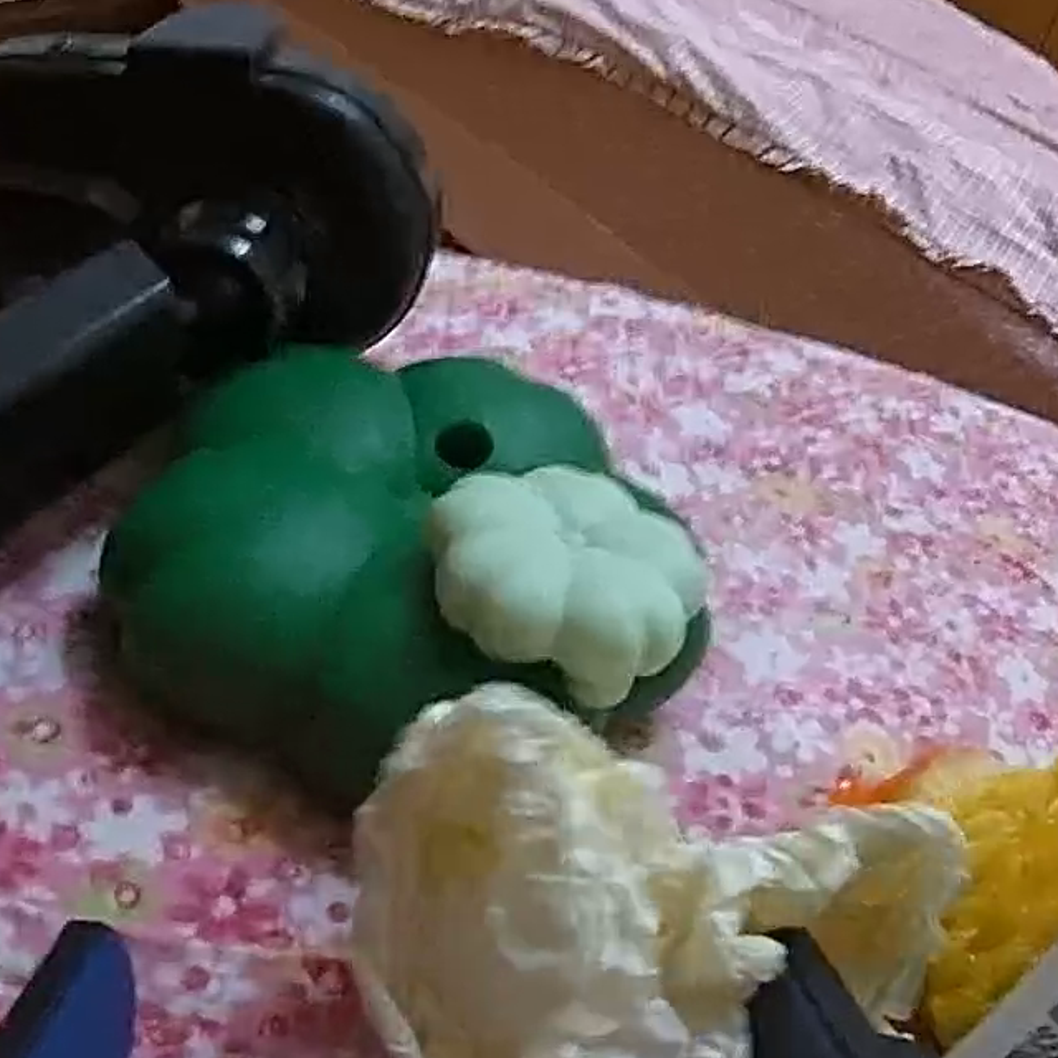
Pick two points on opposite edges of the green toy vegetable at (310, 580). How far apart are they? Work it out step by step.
Real span ~ 7.5 cm
Opposite edges: (118, 641), (624, 483)
Span in pixels = sqrt((624 - 118)**2 + (641 - 483)**2) = 530 px
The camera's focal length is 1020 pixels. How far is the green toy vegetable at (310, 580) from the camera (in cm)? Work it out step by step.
Depth = focal length * real span / span in pixels = 1020 * 7.5 / 530 = 14.4 cm
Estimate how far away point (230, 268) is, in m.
0.153
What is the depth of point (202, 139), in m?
0.156
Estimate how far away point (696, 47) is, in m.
0.832
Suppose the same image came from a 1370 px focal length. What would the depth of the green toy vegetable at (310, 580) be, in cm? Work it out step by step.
Depth = focal length * real span / span in pixels = 1370 * 7.5 / 530 = 19.4 cm
